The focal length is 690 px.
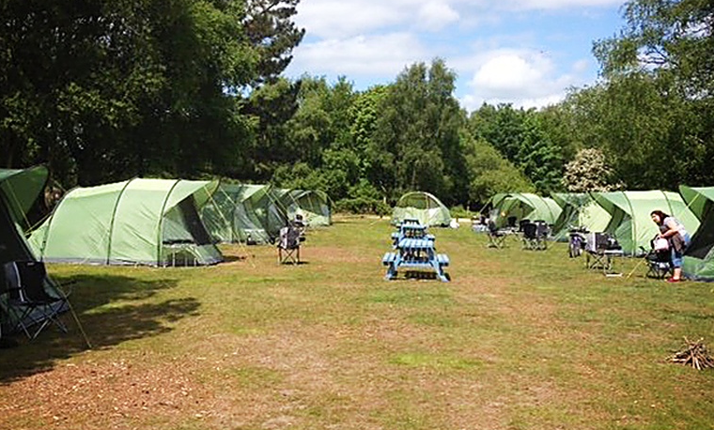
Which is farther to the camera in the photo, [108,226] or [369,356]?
[108,226]

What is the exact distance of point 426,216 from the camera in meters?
37.0

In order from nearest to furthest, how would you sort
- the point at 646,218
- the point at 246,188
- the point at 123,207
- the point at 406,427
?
the point at 406,427
the point at 123,207
the point at 646,218
the point at 246,188

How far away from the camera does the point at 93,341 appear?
27.7ft

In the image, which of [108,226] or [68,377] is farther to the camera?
[108,226]

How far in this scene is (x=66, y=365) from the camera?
728cm

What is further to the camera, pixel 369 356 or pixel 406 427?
pixel 369 356

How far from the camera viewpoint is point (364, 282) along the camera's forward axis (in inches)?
549

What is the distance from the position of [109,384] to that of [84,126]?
714 inches

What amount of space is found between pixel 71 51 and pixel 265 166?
23.0 meters

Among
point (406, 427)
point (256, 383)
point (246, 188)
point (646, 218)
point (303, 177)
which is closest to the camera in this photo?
point (406, 427)

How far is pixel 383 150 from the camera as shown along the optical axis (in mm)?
52090

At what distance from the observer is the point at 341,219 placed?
4681cm

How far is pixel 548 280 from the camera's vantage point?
1467 cm

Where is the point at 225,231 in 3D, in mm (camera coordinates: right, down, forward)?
(-4273, 536, 22529)

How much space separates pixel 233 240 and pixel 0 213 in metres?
13.0

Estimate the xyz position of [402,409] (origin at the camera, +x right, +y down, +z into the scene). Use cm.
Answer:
(39, 166, 587)

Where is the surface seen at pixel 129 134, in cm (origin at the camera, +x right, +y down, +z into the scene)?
(-829, -292, 2517)

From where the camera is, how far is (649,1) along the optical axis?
27.2m

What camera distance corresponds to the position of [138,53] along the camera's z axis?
2315 cm

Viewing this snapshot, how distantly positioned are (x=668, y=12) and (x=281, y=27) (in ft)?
73.6

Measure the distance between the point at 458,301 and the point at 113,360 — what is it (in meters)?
5.94

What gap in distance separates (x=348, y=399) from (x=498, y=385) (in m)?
1.51
